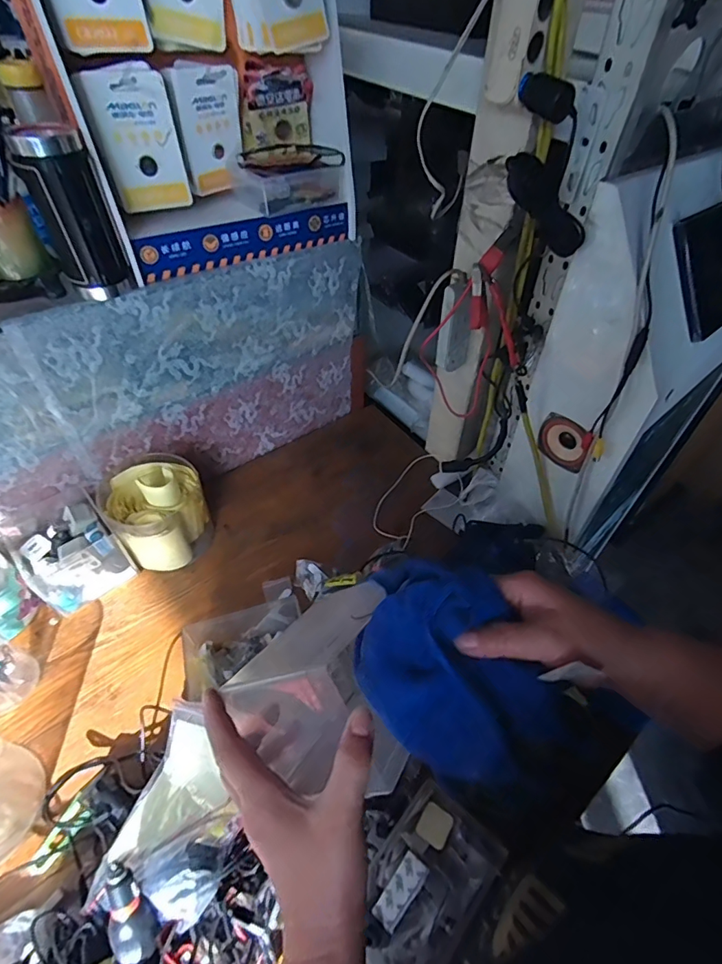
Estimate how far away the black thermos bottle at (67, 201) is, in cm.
49.9
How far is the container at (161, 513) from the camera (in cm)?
68.1
